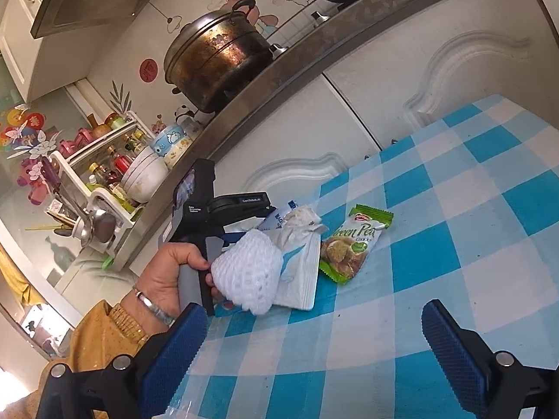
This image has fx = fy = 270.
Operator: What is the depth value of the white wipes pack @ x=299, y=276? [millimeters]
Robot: 250 mm, roughly.
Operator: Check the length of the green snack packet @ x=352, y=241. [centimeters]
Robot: It's 8.5 cm long.
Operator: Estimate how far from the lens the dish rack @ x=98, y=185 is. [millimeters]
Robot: It's about 532 mm away.
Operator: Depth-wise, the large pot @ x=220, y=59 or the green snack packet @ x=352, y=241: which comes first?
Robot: The green snack packet, by the look of it.
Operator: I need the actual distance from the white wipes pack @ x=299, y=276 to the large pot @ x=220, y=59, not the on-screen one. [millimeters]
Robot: About 517 mm.
